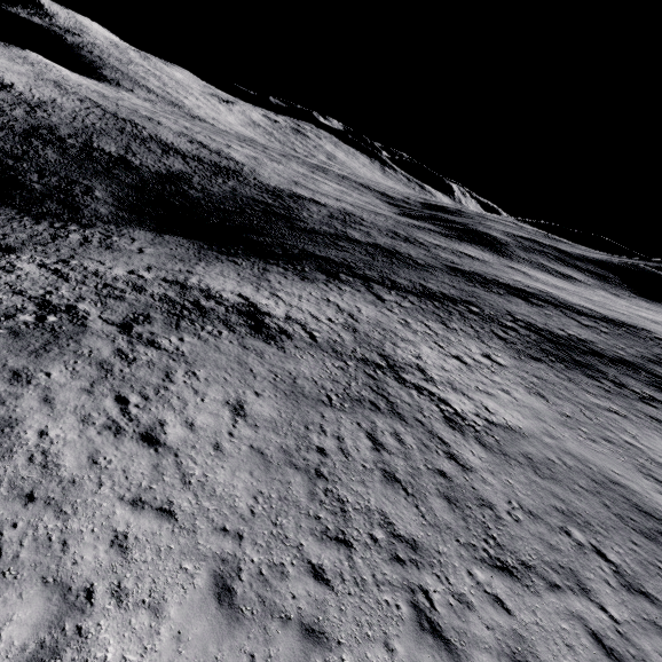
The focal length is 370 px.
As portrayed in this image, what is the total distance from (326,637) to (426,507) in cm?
471

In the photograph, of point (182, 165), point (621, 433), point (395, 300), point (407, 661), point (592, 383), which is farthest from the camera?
point (182, 165)

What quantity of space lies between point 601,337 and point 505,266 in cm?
3476

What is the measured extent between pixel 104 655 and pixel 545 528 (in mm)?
11178

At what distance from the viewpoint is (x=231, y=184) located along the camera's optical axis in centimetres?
6883

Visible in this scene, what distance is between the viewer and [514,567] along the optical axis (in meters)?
9.21

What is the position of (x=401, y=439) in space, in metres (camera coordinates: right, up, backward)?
(2.62, -3.98, -13.43)

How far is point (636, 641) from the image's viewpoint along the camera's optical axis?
810 cm

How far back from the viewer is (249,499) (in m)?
9.28

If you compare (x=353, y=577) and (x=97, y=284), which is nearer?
(x=353, y=577)

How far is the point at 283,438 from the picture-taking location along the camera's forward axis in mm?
11962

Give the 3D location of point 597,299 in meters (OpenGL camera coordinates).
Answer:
(42.13, 4.98, -56.85)

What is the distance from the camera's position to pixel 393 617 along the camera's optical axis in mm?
7344

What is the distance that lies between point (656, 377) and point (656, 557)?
2376 centimetres

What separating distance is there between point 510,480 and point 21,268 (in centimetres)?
2900

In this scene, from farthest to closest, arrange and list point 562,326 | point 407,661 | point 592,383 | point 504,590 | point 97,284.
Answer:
point 562,326
point 592,383
point 97,284
point 504,590
point 407,661

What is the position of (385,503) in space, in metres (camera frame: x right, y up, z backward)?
(1.55, -4.83, -10.25)

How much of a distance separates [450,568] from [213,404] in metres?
8.66

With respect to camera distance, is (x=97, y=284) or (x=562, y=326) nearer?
(x=97, y=284)

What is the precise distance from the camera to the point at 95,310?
1858cm

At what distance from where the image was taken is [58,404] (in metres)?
11.1

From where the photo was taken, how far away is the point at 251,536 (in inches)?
328

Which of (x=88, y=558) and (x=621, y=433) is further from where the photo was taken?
(x=621, y=433)
